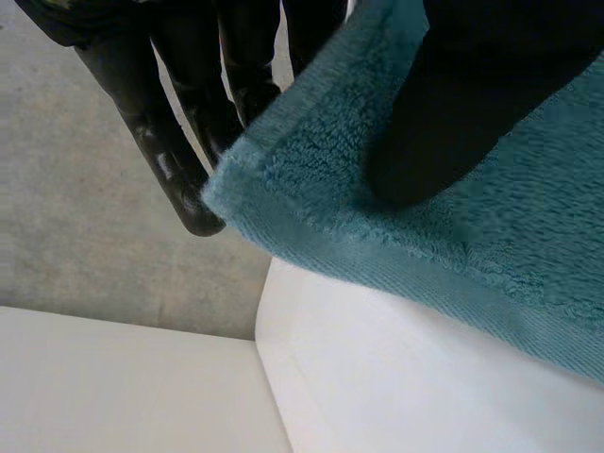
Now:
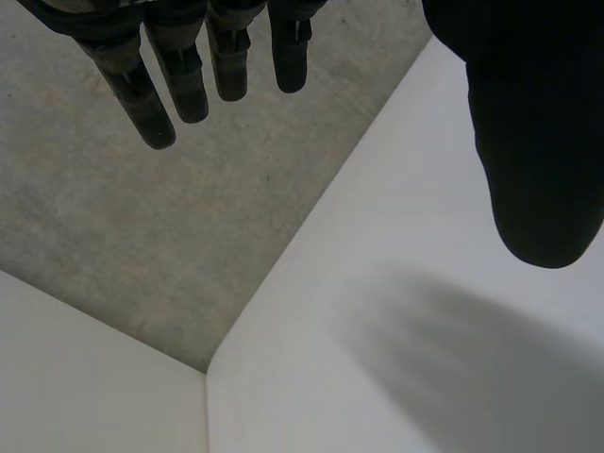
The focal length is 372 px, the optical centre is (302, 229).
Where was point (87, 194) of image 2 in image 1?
[26, 175]
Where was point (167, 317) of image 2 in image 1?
[186, 292]
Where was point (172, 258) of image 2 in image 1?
[164, 221]
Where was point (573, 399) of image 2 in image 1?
out of view
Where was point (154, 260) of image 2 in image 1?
[144, 230]
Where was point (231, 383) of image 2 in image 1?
[286, 346]
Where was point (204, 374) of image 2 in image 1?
[252, 340]
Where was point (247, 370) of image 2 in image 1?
[301, 326]
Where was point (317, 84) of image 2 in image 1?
out of view
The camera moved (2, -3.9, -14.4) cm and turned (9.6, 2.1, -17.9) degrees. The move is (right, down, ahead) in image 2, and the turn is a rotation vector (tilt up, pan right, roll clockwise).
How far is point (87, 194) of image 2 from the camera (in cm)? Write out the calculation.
Match in image 1: (26, 175)
Lens distortion: small
Without the rotation = (26, 175) rotated by (-9.6, -2.1, 17.9) degrees = (34, 152)
Parallax in x = 34 − 87 = -53 px
Pixels from centre = 34 − 302 = -268 px
Depth = (focal length × move right − pixels from centre × move ahead) ÷ parallax = (372 × 2 − (-268) × (-14.4)) ÷ (-53) = (744 − 3859.2) ÷ (-53) = -3115.2 ÷ (-53) = 58.8 cm
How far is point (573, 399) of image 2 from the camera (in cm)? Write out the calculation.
Match in image 1: out of view, so can't triangulate
Depth by eye ≈ 17.2 cm
